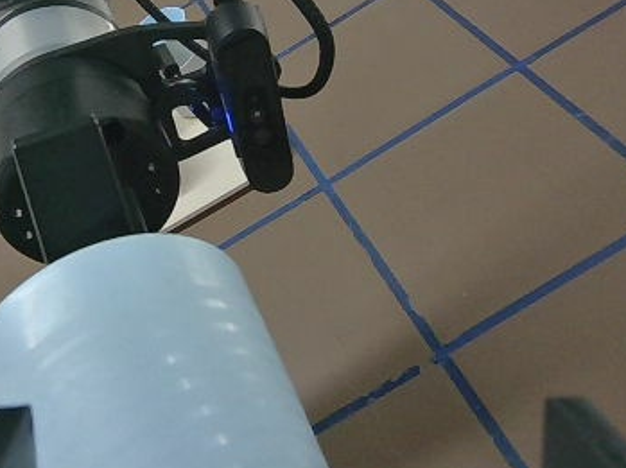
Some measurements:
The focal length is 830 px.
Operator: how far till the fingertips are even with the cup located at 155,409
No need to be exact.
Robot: The cup located at 155,409 is 0.03 m ahead.
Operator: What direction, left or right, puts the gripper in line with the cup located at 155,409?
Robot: Easy: left.
